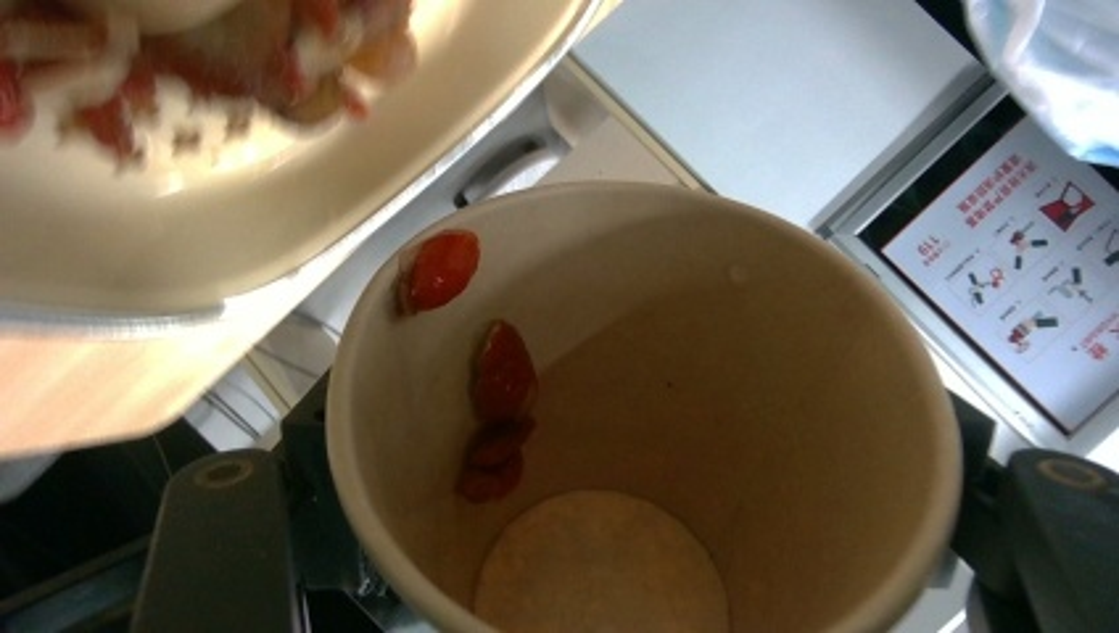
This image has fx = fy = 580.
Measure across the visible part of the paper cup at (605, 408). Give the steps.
True size ≈ 7.6 cm
Edge pixels: (328, 408), (948, 408)
Size in the image = 948 - 328 = 620 px
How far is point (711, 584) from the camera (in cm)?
13.3
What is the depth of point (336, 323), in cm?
207.2
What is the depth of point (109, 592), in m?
0.062
